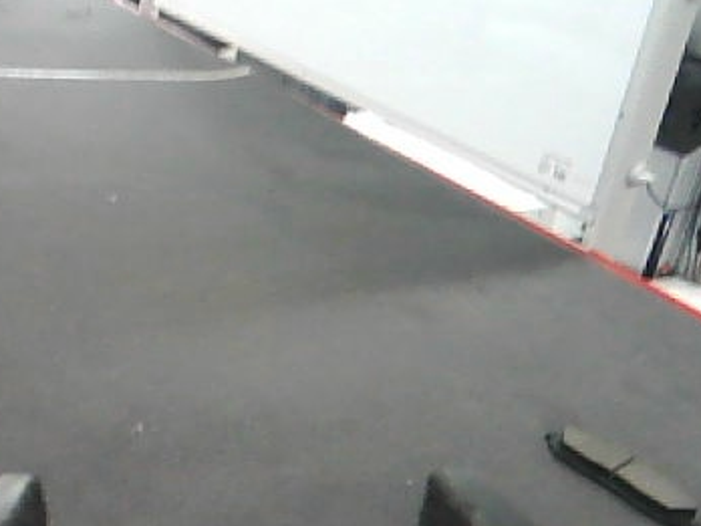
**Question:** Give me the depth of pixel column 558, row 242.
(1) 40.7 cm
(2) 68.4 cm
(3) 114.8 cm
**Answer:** 3

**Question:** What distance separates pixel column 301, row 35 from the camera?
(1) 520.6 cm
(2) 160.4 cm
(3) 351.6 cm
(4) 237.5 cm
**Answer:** 2

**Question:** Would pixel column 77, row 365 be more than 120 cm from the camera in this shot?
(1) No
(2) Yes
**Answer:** 1

